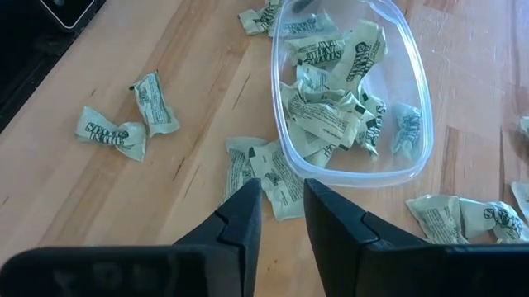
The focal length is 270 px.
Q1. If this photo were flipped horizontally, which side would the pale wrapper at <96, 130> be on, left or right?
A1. Right.

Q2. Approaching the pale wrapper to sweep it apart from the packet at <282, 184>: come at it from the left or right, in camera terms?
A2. Right.

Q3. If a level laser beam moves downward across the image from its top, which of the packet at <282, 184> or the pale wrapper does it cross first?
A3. The pale wrapper.

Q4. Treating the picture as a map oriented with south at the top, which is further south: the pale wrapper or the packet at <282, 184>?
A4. The pale wrapper.

